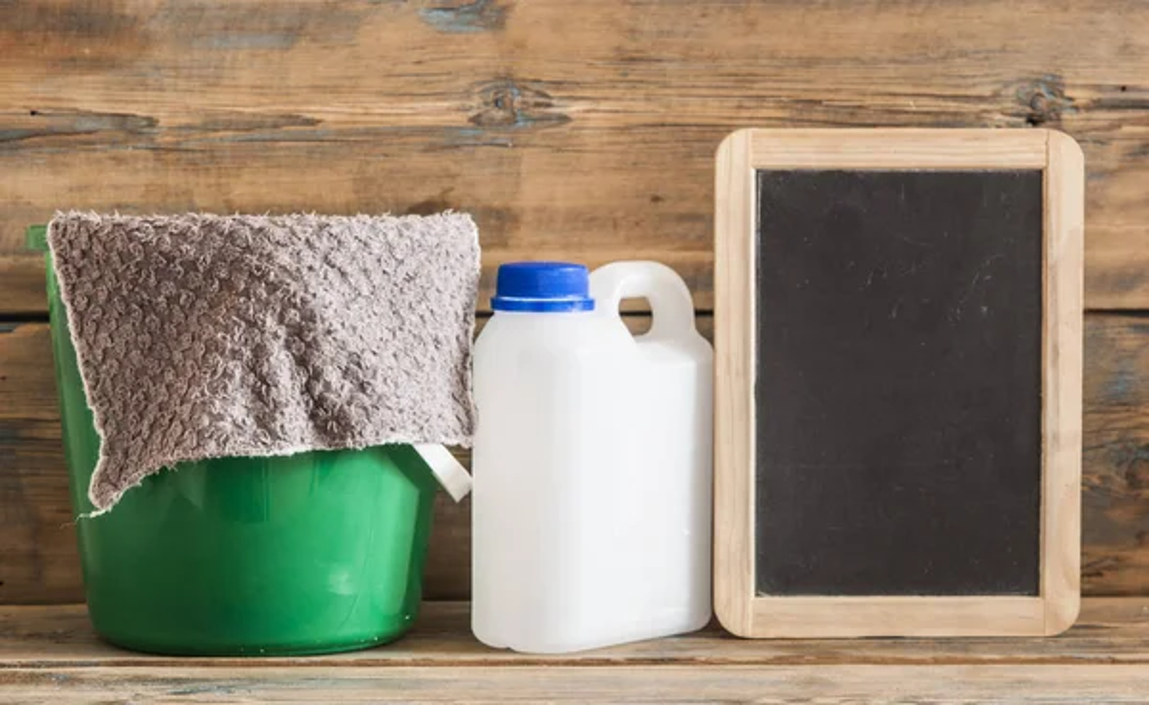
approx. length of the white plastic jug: 0.7 ft
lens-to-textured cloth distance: 4.0 ft
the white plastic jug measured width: 0.4 ft
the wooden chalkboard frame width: 0.7 ft
